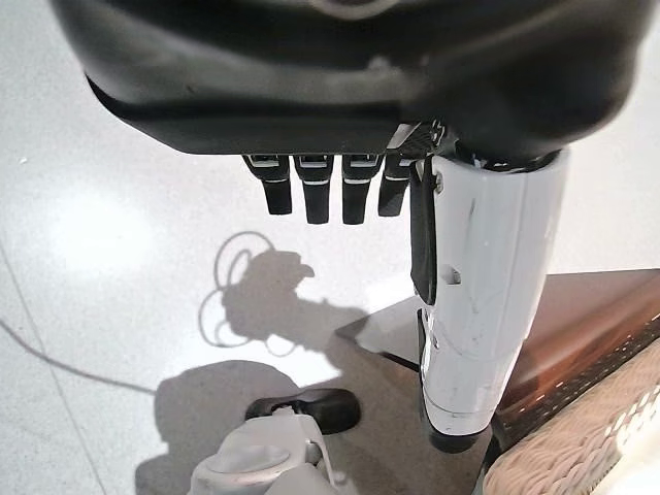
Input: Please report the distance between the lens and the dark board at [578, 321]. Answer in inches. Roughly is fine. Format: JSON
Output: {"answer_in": 12}
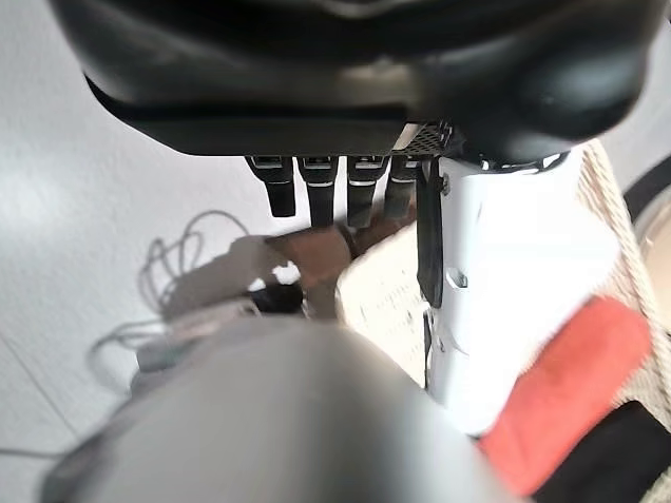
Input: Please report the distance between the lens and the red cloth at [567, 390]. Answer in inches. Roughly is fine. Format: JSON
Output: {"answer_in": 15}
